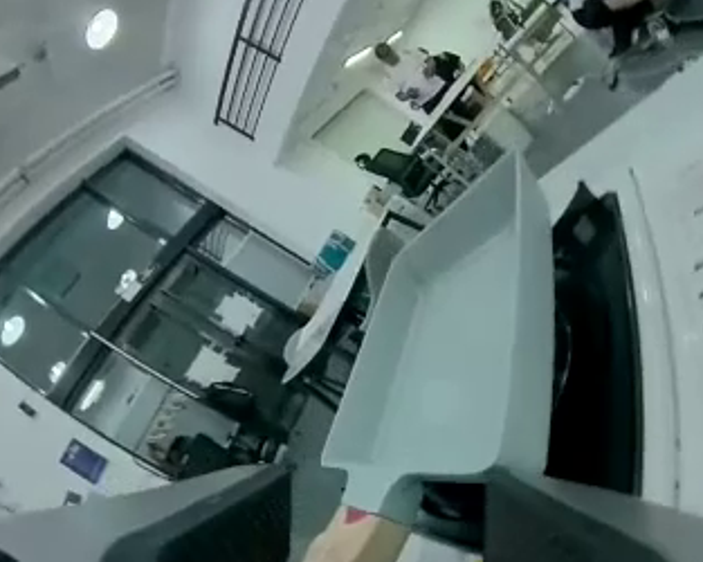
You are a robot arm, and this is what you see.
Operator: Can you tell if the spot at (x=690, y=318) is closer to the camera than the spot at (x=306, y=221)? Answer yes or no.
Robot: yes
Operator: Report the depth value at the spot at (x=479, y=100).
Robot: 2.73 m
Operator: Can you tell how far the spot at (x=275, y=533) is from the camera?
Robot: 0.08 m
